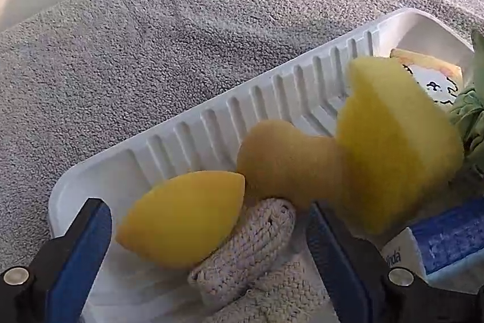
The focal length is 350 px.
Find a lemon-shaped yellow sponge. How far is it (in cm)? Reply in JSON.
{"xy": [180, 224], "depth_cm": 13.3}
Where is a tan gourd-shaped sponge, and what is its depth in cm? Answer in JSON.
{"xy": [289, 162], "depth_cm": 15.1}
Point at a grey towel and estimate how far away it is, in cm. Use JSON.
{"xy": [73, 47], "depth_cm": 28.1}
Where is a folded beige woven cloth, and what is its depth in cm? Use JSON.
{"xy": [276, 304], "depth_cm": 12.5}
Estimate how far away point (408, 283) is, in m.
0.068
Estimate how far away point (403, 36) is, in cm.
22.2
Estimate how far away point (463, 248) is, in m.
0.097
